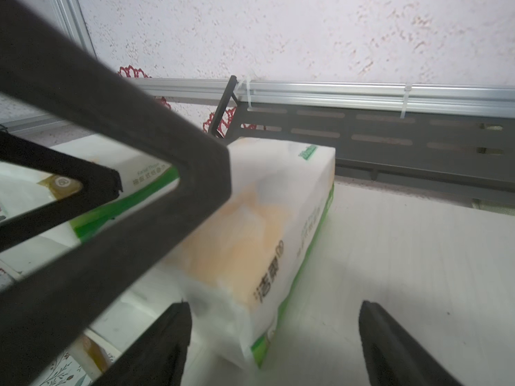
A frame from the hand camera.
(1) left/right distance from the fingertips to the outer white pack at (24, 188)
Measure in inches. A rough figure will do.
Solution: left by 7 inches
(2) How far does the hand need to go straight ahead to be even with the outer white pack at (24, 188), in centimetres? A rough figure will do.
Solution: approx. 7 centimetres
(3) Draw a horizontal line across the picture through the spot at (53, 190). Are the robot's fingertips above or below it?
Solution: below
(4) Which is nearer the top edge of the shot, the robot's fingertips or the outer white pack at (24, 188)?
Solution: the outer white pack at (24, 188)
